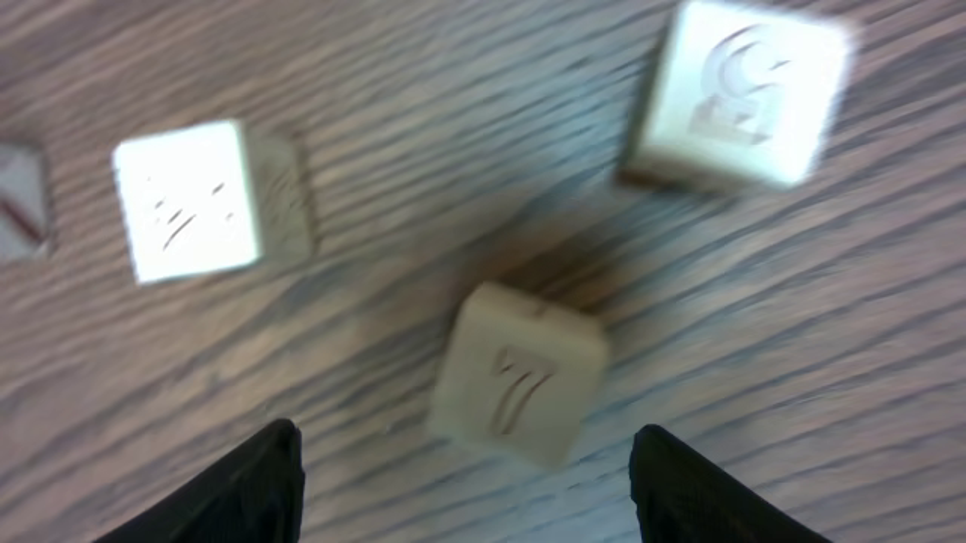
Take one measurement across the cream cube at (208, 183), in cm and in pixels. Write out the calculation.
Real size ≈ 3.1 cm
Opposite edges: (200, 125), (222, 268)
Size in pixels = √((222 - 200)² + (268 - 125)²) = 145 px
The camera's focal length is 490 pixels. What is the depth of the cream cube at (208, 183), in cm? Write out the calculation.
Depth = focal length × real size / size in pixels = 490 × 3.1 / 145 = 10.5 cm
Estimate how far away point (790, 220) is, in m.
0.12
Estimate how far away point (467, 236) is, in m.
0.13
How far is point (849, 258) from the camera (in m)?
0.12
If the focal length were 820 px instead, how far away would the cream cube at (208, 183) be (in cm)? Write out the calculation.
Depth = focal length × real size / size in pixels = 820 × 3.1 / 145 = 17.5 cm
